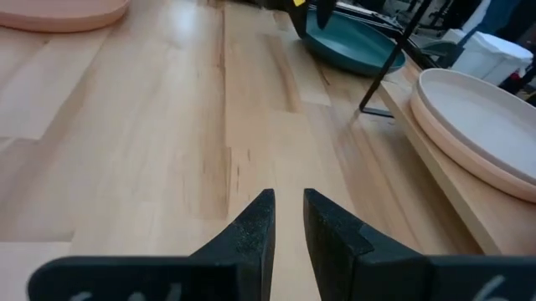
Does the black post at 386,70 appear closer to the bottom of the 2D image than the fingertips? no
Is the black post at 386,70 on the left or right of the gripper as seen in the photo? right
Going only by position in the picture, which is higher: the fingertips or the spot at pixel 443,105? the spot at pixel 443,105
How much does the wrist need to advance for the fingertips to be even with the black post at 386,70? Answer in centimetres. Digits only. 23.5
